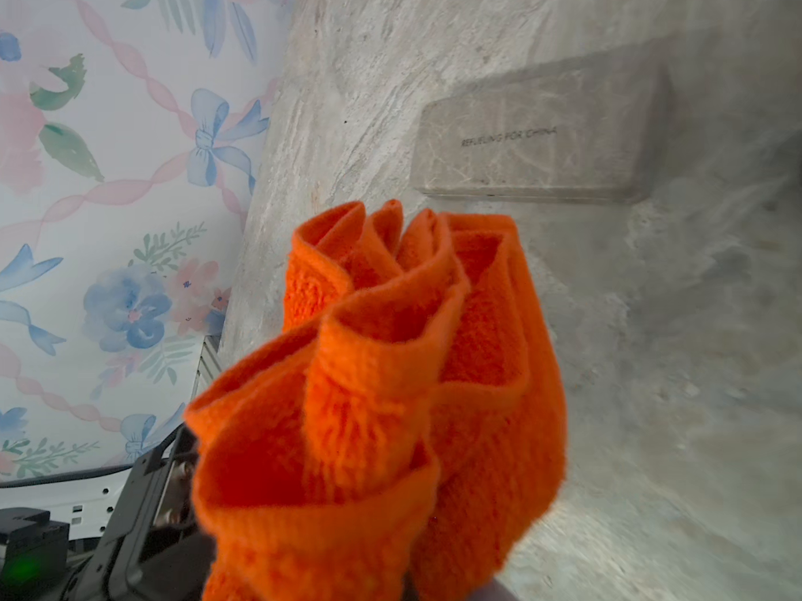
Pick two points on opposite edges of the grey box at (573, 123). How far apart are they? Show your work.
Physical size ≈ 16.0 cm
Edges: (420, 121), (665, 125)
Size in the image = √((665 − 420)² + (125 − 121)²) = 245 px
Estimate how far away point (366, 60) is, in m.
0.44
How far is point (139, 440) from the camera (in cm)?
74.1
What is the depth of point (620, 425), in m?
0.22
